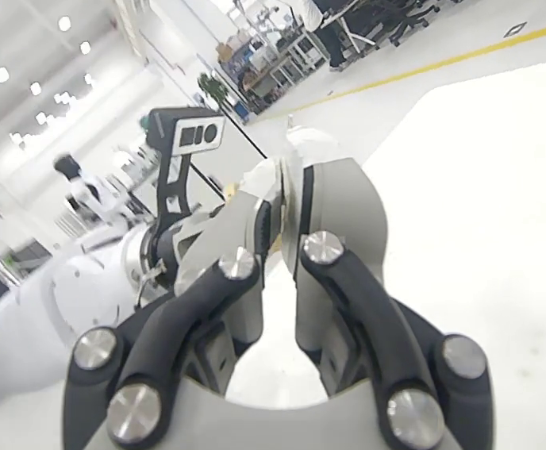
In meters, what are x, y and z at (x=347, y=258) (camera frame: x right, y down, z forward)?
(0.017, 0.007, 0.088)

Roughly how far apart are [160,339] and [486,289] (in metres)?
0.337

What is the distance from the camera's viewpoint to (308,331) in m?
0.100

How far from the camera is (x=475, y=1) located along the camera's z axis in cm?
339.1

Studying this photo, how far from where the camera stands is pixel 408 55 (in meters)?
3.687

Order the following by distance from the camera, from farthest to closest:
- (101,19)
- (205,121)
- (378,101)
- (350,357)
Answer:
(101,19) > (378,101) > (205,121) > (350,357)

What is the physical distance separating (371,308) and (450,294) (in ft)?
1.060

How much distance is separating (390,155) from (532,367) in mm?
428

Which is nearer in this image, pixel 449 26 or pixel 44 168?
pixel 449 26

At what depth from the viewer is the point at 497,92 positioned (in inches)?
21.00

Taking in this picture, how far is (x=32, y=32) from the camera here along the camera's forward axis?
468.6cm

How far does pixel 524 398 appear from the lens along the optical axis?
263mm

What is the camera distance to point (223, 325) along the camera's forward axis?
0.085m

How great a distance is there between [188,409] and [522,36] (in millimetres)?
2877

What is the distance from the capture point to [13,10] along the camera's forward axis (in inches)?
158.74

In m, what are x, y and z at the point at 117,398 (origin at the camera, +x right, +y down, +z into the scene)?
(-0.025, 0.028, 0.064)

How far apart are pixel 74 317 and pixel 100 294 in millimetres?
40

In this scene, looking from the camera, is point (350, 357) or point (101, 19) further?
point (101, 19)

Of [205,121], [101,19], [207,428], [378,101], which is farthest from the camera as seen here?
[101,19]

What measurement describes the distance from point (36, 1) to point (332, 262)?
19.075ft

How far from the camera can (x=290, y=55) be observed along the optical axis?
19.025ft

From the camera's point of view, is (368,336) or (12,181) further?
(12,181)

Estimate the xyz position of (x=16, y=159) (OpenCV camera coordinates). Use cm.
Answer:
(-413.2, -101.7, 577.5)
